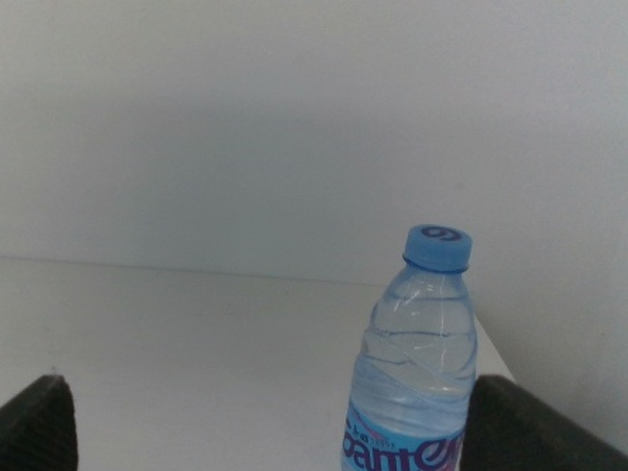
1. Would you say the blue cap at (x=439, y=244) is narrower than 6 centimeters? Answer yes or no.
yes
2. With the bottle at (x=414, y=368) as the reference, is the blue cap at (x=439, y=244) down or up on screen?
up
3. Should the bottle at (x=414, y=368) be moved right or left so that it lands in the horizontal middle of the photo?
left
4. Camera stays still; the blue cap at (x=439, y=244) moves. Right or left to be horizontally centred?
left
